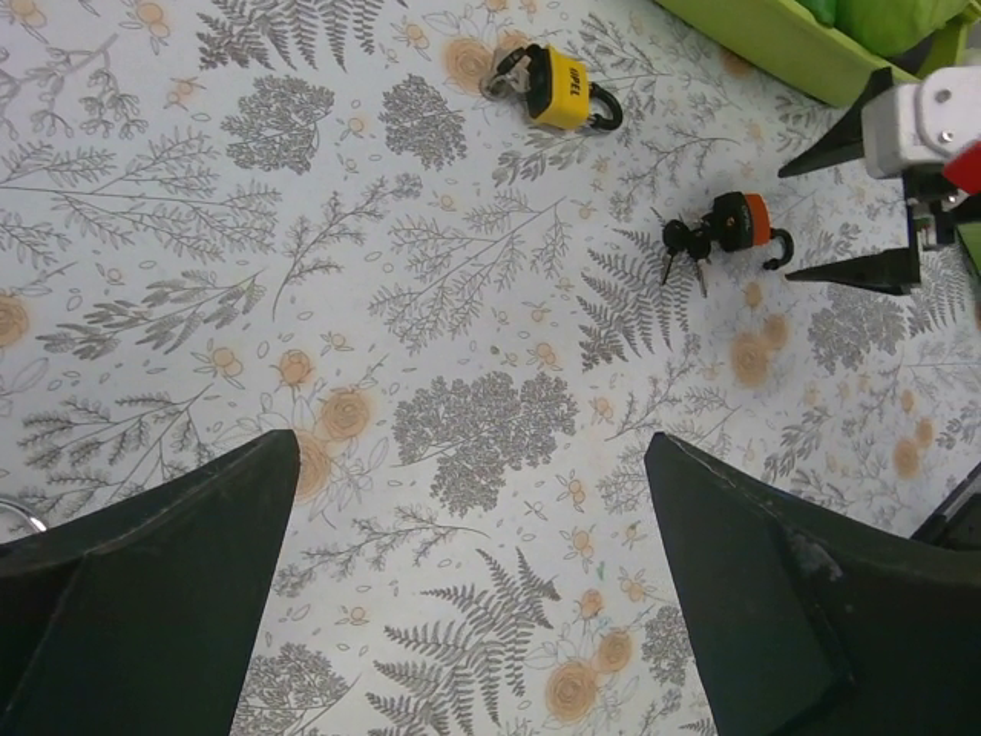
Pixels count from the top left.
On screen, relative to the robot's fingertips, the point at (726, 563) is lower.
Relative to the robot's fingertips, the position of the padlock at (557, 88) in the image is higher.
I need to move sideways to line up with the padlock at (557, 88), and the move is 52mm right.
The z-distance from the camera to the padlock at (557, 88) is 397mm.
